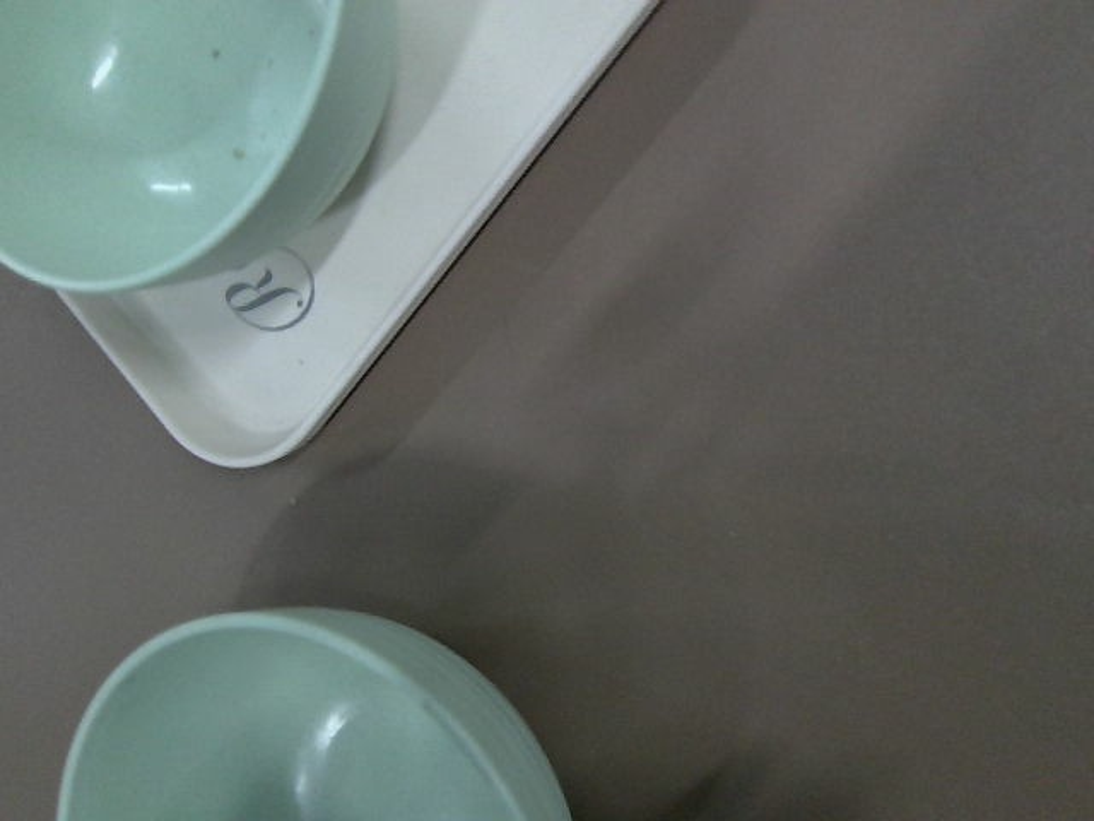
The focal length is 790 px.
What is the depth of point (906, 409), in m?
0.174
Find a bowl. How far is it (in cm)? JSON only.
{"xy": [305, 714], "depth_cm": 21.4}
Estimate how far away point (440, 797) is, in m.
0.208
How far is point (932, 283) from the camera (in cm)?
17.1
